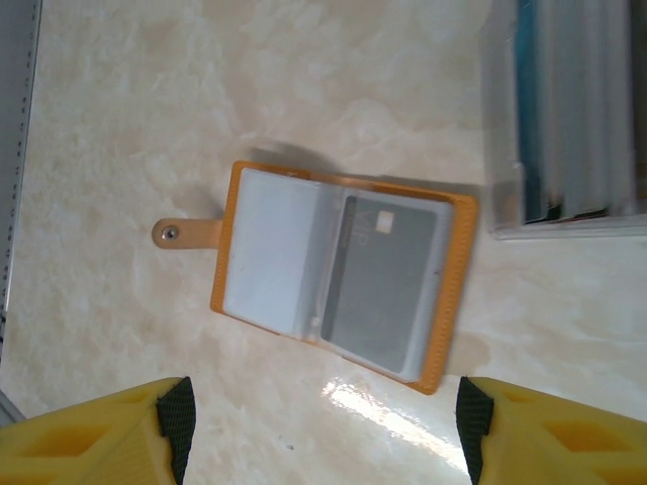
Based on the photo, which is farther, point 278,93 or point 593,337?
point 278,93

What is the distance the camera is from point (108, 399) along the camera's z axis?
0.08m

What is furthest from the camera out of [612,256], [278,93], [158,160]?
[158,160]

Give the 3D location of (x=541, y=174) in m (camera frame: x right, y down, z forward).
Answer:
(0.073, -0.024, 0.133)

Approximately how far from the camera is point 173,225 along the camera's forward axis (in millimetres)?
262

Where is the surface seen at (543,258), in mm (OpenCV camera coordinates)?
(101, 5, 182)

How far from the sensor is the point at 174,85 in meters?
0.32

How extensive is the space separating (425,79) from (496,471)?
0.624 feet

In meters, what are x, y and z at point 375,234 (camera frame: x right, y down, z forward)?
(0.028, -0.006, 0.212)

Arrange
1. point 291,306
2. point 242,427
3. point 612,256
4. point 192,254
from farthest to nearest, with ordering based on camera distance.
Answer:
point 192,254
point 242,427
point 291,306
point 612,256

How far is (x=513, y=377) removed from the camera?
189 millimetres

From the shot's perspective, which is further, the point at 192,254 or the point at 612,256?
the point at 192,254

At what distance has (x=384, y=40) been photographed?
0.22 meters

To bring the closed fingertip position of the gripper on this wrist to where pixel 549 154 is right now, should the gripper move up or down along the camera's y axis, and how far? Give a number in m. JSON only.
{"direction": "up", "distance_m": 0.066}

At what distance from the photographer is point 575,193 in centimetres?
12.6

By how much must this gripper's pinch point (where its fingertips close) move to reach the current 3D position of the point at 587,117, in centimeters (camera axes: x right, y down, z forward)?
(8.3, -7.6, 3.1)

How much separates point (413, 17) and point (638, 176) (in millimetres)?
146

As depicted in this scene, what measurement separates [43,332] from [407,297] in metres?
0.43

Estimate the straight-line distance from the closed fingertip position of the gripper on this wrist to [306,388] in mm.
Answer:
169

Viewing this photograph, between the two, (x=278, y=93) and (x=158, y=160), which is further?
(x=158, y=160)

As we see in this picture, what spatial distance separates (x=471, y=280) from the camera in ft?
0.65

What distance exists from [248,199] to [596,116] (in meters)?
0.18

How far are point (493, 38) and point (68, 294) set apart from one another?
43.8 centimetres

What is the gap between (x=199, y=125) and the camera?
0.30 meters

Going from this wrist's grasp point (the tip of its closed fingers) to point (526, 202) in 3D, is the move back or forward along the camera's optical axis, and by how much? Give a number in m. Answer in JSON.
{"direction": "forward", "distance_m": 0.051}

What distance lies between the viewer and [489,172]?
0.19 metres

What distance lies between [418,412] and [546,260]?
0.10 meters
